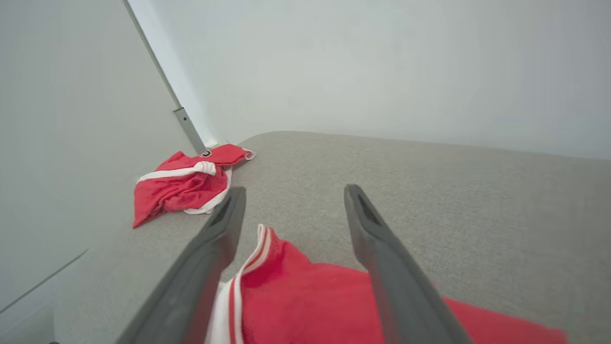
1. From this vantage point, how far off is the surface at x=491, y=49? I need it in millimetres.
382 millimetres
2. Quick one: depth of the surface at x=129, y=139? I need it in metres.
0.878 metres
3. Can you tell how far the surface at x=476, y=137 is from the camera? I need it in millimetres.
455 millimetres
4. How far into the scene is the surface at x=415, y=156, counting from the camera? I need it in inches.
13.0 inches
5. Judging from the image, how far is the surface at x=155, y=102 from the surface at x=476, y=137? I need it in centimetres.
100.7 centimetres
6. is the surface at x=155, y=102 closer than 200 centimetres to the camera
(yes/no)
yes
